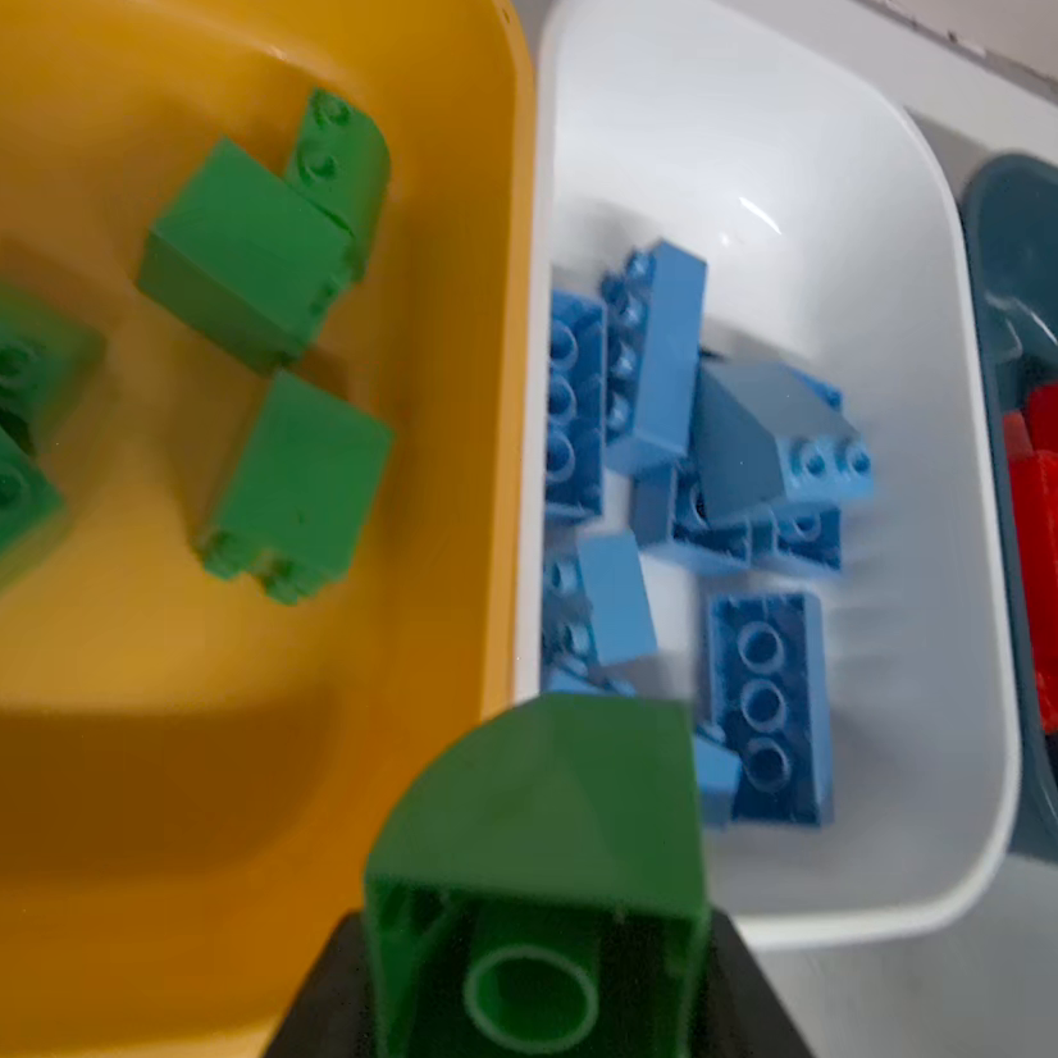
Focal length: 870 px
- Would a robot that believes the small blue brick at (x=656, y=295) is further left than the green brick at (x=297, y=492) in this view be mistaken?
- Yes
- Which side of the white tub at (x=716, y=145) would you tap to send it away from the middle of the picture, left or right?
- Left
- If a horizontal line sweeps up the photo from its bottom edge, which would it touch first, the green brick at (x=297, y=492) or the small blue brick at (x=656, y=295)?
- The green brick
- After mirroring the image top-to-bottom, which would appear higher, the small blue brick at (x=656, y=295) or the green brick at (x=297, y=492)?
- The green brick
- After trading the spots of the green brick at (x=297, y=492) and the small blue brick at (x=656, y=295), which way would the green brick at (x=297, y=492) have moved in the picture, right or left?
- Right
